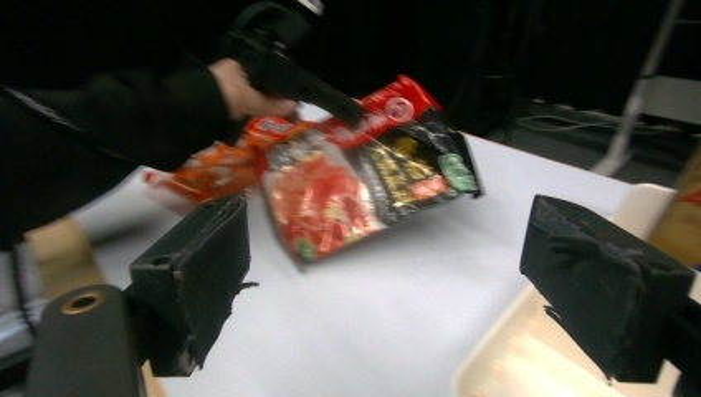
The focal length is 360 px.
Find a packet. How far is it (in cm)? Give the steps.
Position in the image: (349, 177)
Endpoints: (268, 203), (453, 130)
Apparent size = √((453 - 268)² + (203 - 130)²) = 199 px
Actual size ≈ 20.2 cm
Distance from the camera = focal length × actual size / apparent size = 360 × 20.2 / 199 = 36.5 cm
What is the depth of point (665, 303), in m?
0.063
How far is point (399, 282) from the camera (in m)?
0.332
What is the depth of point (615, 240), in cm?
7.0
